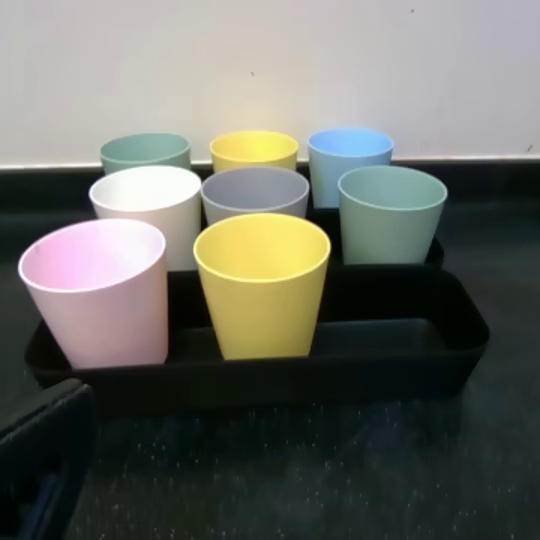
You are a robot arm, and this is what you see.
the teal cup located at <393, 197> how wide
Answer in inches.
Around 2.6 in
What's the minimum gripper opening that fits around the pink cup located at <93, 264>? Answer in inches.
Around 2.6 in
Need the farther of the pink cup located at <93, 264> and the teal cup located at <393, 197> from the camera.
The teal cup
